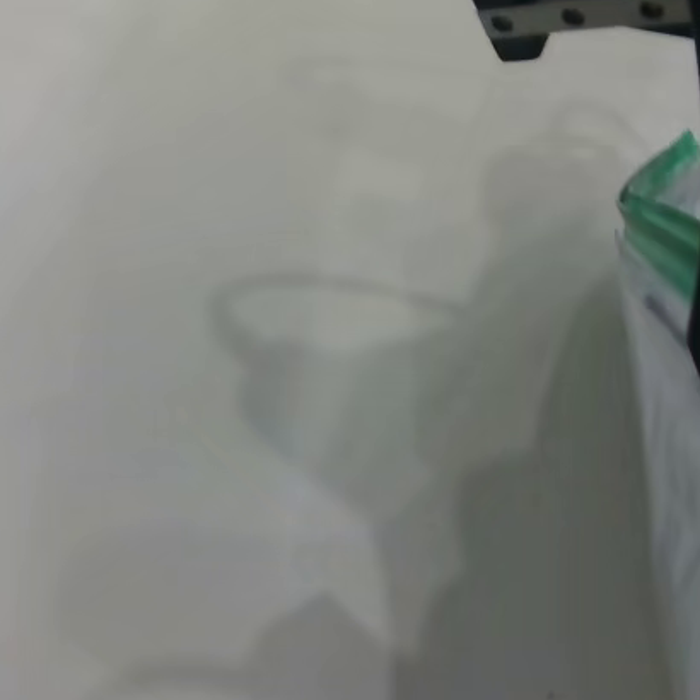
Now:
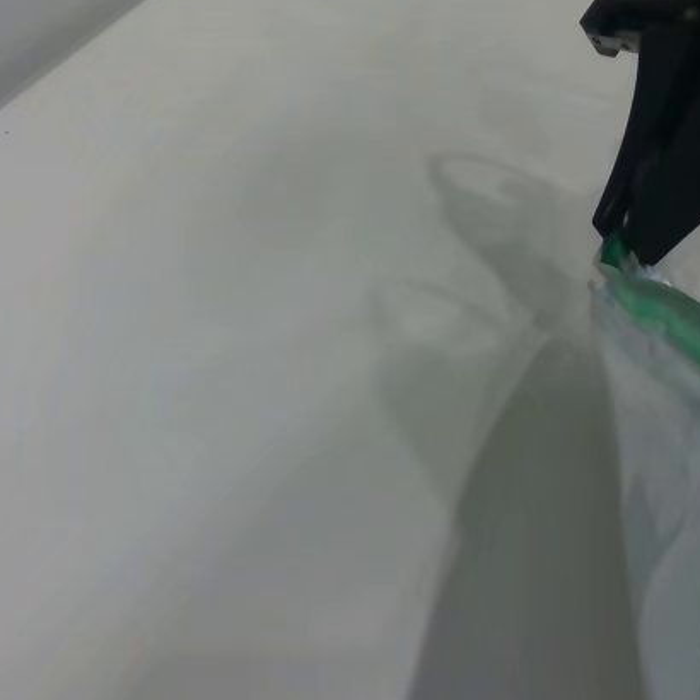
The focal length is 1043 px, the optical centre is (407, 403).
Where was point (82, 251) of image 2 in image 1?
out of view
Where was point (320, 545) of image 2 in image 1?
[99, 595]
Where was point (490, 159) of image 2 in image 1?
[308, 64]
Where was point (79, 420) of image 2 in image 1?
out of view
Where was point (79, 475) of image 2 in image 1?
out of view
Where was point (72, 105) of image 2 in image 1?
out of view
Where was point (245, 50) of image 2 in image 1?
out of view
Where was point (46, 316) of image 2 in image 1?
out of view
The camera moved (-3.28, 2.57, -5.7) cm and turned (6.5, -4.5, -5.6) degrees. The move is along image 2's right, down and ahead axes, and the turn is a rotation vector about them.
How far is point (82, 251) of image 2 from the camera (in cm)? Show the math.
Same point in image 1: out of view, so can't triangulate
Depth by eye ≈ 36.9 cm
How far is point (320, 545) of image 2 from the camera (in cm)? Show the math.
Same point in image 1: (99, 595)
Lens distortion: small
Without the rotation = (99, 595) rotated by (-6.5, 4.5, 5.6) degrees = (156, 687)
Parallax in x = 156 − 320 = -164 px
Pixels from centre = 156 − 407 = -251 px
Depth = (focal length × move right − pixels from centre × move ahead) / parallax = (1043 × (-3.28) − (-251) × (-5.7)) / (-164) = (-3421.04 − 1430.7) / (-164) = -4851.74 / (-164) = 29.6 cm
